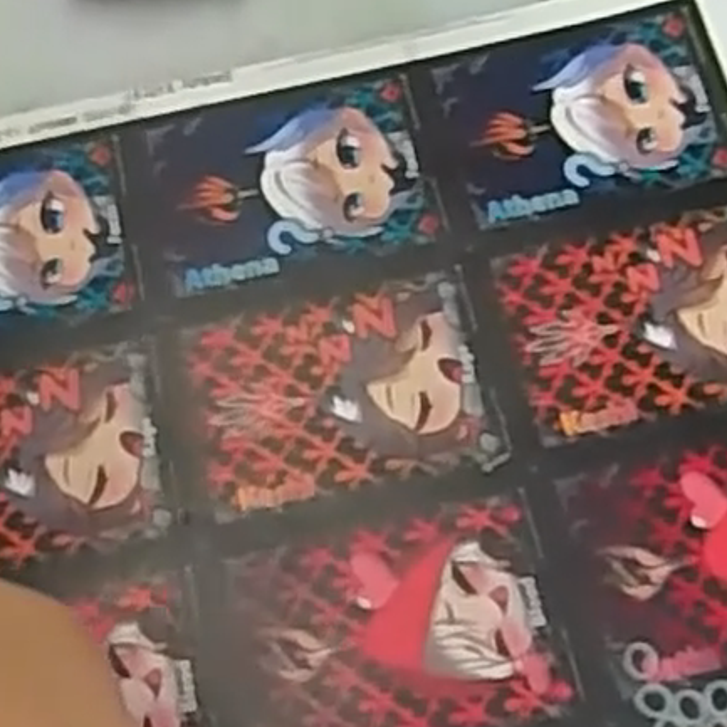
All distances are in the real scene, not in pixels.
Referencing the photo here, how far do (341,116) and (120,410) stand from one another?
4.41 inches

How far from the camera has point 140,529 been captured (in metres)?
0.331

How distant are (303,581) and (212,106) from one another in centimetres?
14.7

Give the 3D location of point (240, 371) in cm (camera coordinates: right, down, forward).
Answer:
(-3.5, 0.2, 34.5)

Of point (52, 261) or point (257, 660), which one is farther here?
point (52, 261)

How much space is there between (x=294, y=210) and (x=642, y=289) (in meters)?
0.105

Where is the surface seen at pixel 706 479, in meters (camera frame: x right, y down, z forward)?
(0.093, 0.031, 0.334)

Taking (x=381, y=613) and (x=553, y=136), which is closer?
(x=381, y=613)

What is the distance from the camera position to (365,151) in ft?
1.194

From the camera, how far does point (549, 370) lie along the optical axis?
1.129 feet

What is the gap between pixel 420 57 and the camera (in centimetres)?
37.3

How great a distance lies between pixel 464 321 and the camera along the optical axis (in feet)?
1.145

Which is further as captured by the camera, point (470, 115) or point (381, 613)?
point (470, 115)

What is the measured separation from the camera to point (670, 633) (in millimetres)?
321

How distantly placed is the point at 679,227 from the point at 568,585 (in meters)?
0.109

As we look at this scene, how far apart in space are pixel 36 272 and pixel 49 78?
0.222 ft

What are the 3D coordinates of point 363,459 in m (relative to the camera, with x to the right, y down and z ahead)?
(0.000, 0.026, 0.338)

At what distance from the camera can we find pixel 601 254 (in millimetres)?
353

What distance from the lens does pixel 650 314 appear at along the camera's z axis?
347 mm

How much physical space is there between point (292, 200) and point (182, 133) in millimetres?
42

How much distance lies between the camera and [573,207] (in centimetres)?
35.8
